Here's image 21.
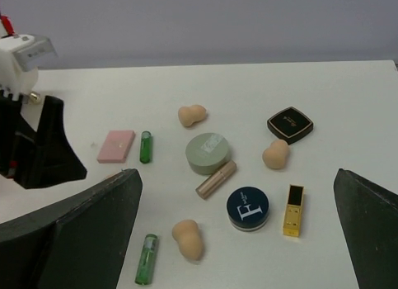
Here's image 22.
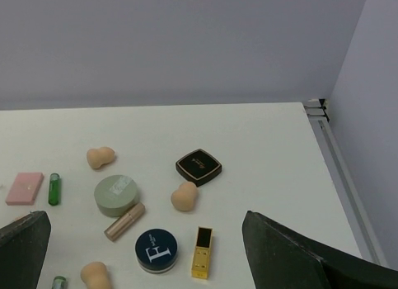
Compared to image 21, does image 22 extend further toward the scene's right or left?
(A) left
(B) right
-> B
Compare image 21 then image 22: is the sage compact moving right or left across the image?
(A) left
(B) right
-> A
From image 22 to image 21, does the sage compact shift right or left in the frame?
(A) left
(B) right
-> B
